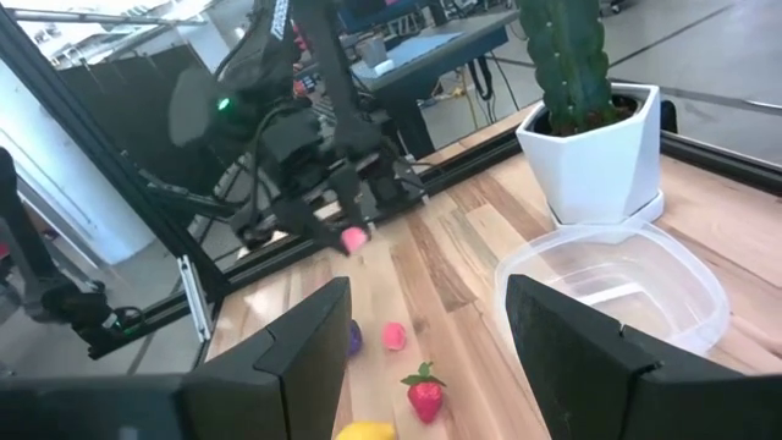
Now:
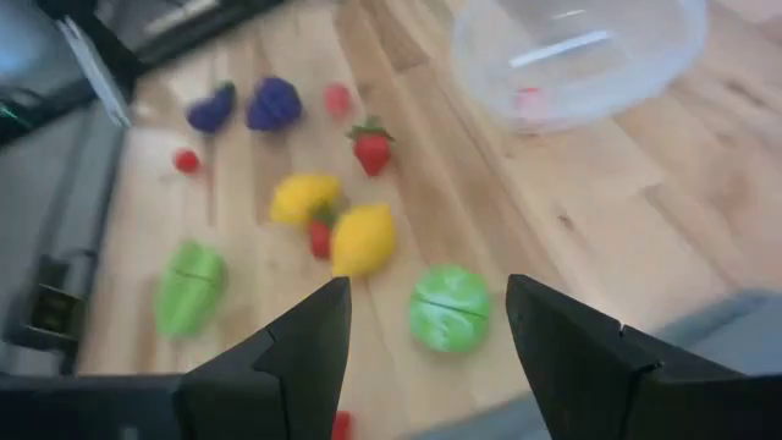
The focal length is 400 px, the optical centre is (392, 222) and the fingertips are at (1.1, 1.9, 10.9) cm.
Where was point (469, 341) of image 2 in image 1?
out of view
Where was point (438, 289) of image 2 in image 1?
out of view
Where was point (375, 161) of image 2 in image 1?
[429, 410]
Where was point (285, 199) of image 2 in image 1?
out of view
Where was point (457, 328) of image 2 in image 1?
out of view
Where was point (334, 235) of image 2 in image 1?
out of view
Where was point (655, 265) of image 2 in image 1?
out of view
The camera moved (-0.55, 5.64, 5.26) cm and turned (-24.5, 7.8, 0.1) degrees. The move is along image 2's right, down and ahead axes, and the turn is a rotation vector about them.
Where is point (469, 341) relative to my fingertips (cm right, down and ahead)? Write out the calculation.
Match in image 1: out of view, so can't triangulate
Depth by eye ≈ 22.7 cm
Right of the camera = (x - centre x) · depth / focal length = (469 - 392) · 22.7 / 400 = 4.4 cm
Down from the camera = (y - centre y) · depth / focal length = (341 - 222) · 22.7 / 400 = 6.8 cm
Offset = (right, down, depth) - fingertips = (4.4, 6.8, 22.7) - (1.1, 1.9, 10.9) = (3.3, 4.9, 11.8) cm
Between the fingers? no
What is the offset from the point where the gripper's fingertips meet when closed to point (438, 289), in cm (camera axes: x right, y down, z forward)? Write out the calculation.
Match in image 1: out of view, so can't triangulate
Depth by eye ≈ 23.4 cm
Right of the camera = (x - centre x) · depth / focal length = (438 - 392) · 23.4 / 400 = 2.7 cm
Down from the camera = (y - centre y) · depth / focal length = (289 - 222) · 23.4 / 400 = 3.9 cm
Offset = (right, down, depth) - fingertips = (2.7, 3.9, 23.4) - (1.1, 1.9, 10.9) = (1.6, 2.0, 12.5) cm
Between the fingers? no
